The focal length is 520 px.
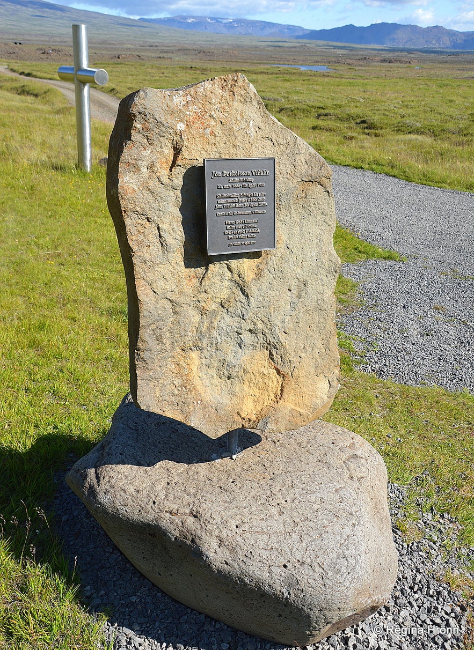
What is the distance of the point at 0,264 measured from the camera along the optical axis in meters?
8.14

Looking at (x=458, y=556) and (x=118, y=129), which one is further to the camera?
(x=458, y=556)

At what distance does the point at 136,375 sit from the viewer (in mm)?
3105

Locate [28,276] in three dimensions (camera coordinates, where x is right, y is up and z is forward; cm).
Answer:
(-312, 73, 776)

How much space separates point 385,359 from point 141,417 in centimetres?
378

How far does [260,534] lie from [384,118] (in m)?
30.0

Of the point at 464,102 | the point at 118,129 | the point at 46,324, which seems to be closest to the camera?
the point at 118,129

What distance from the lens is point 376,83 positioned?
5656 centimetres

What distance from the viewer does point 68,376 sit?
5449mm

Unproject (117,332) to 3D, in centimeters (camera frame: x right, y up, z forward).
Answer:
(-147, -9, 642)

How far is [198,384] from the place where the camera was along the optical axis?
3326mm

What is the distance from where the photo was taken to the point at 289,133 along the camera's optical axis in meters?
3.41

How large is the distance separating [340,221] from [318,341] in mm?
9959

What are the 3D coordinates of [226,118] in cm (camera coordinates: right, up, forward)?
(-6, 124, 313)

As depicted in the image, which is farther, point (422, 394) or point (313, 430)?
point (422, 394)

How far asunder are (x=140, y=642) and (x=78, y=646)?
1.15 feet

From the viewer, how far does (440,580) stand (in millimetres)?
3570

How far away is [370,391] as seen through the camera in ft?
19.3

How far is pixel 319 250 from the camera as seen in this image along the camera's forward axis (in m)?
3.66

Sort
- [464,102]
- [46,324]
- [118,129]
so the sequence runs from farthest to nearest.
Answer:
[464,102]
[46,324]
[118,129]

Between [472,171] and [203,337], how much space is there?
57.4 ft

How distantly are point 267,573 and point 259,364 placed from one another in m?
1.31

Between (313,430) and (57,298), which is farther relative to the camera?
(57,298)
